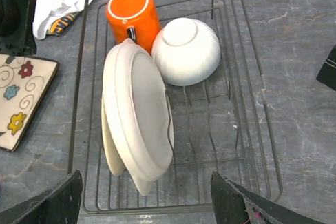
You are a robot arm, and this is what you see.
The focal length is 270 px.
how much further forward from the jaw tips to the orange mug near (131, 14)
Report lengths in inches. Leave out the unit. 14.0
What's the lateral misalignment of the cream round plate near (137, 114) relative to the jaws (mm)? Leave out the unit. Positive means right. -10
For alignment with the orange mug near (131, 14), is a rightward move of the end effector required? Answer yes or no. no
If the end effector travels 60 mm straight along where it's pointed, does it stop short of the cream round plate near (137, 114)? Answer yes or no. yes
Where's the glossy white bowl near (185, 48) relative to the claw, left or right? right
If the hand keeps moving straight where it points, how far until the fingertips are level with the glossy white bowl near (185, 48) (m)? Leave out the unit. 0.296
